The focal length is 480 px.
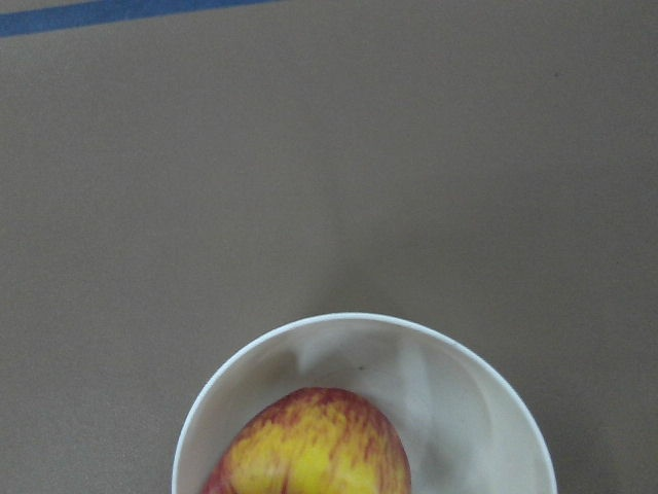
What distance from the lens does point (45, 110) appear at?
0.206 metres

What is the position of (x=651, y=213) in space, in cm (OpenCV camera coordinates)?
(12.4, -1.4, 18.3)

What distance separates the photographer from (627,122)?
0.182 m

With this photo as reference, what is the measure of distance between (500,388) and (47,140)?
0.208m

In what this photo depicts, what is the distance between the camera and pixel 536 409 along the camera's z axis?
0.621ft

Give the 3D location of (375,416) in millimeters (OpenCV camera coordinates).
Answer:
(16, 57, 162)

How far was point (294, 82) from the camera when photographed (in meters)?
0.195

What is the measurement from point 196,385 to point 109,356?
0.041 m

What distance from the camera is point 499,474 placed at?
0.554 feet

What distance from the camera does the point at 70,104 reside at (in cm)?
20.5

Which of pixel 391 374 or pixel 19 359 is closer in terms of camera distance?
pixel 391 374

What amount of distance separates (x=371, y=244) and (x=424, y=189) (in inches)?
1.19

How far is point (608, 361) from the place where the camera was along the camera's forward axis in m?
0.186

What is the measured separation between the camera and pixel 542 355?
7.42 inches

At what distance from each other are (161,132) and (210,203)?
36 mm

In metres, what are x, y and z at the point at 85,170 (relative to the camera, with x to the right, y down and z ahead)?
(-0.105, -0.034, 0.205)

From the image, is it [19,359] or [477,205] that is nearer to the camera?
[477,205]

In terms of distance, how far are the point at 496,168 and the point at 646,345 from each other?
0.090 meters

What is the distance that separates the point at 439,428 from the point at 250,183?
12.3 cm

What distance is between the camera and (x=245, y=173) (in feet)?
0.650

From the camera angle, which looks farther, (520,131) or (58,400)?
(58,400)
